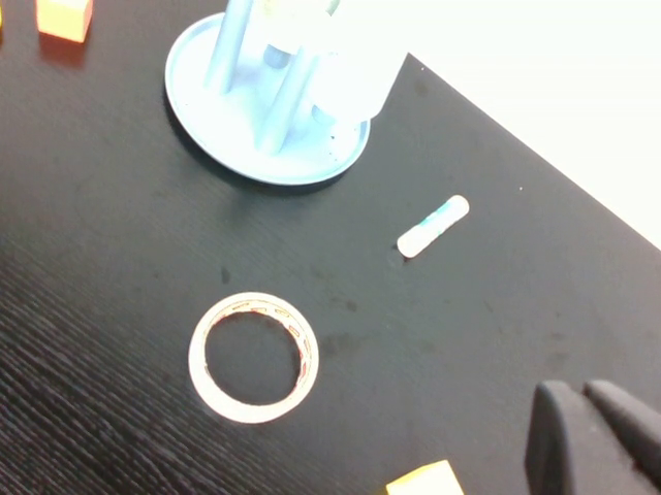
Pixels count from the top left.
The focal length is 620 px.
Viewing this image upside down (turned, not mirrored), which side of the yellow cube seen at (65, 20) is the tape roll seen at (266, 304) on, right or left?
left

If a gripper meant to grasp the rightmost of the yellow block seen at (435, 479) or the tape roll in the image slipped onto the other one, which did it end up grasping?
the tape roll

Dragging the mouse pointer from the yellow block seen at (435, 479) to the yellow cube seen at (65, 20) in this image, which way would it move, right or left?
left

